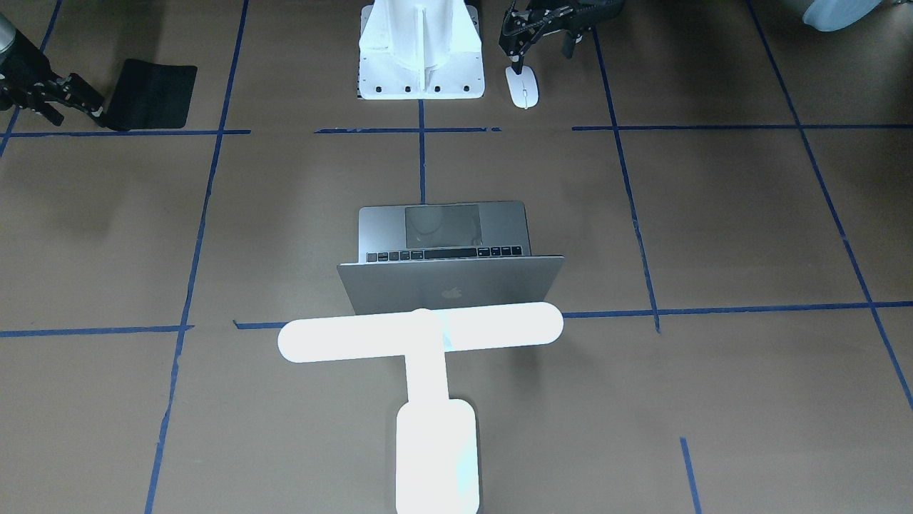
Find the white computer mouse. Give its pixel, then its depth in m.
(523, 90), 1.015 m
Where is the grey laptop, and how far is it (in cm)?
(421, 255), 87.1 cm
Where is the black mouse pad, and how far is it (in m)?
(147, 95), 1.002 m
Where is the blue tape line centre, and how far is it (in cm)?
(422, 160), 96.5 cm
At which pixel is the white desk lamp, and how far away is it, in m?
(437, 459), 0.427 m
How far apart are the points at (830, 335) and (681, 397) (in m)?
0.302
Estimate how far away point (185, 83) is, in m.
1.017
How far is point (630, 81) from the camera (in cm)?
107.5
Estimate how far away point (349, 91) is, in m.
1.027
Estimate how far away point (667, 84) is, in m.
1.077
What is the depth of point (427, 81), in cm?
102.1
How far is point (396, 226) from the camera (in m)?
0.895
